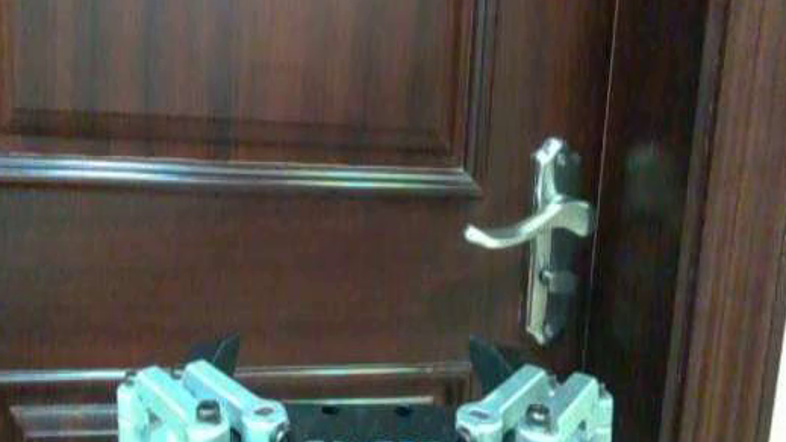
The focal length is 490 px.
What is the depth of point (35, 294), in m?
0.403
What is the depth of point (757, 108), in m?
0.345
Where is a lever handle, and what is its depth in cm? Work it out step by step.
Position in the image: (568, 214)
Edge pixels: (465, 233), (592, 215)
Apparent size = √((592 − 465)² + (233 − 215)²) = 128 px
Physical size ≈ 11.0 cm
Depth = focal length × physical size ÷ apparent size = 490 × 11.0 ÷ 128 = 42.1 cm
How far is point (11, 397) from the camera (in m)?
0.411
